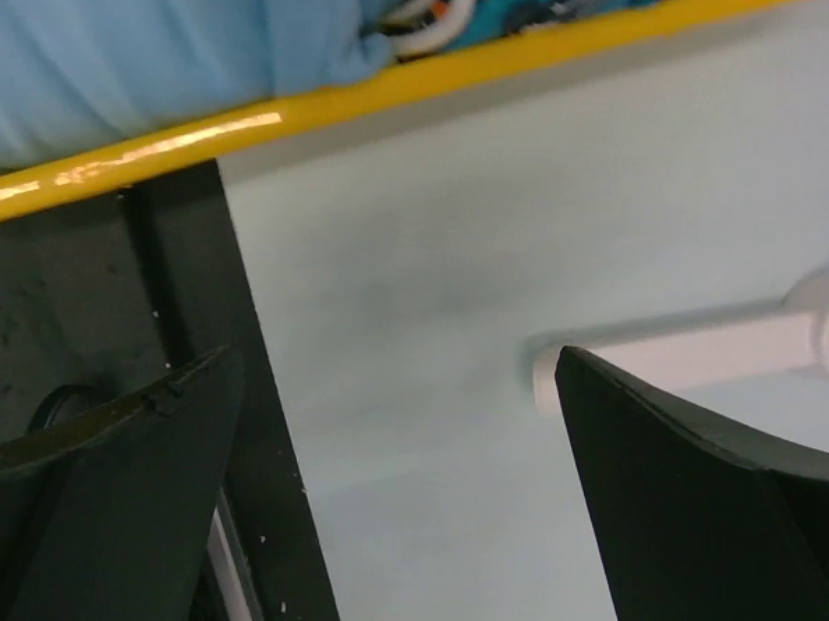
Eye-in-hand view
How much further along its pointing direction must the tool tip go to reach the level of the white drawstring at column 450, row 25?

About 0.092 m.

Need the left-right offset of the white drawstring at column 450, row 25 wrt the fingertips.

Right 0.016 m.

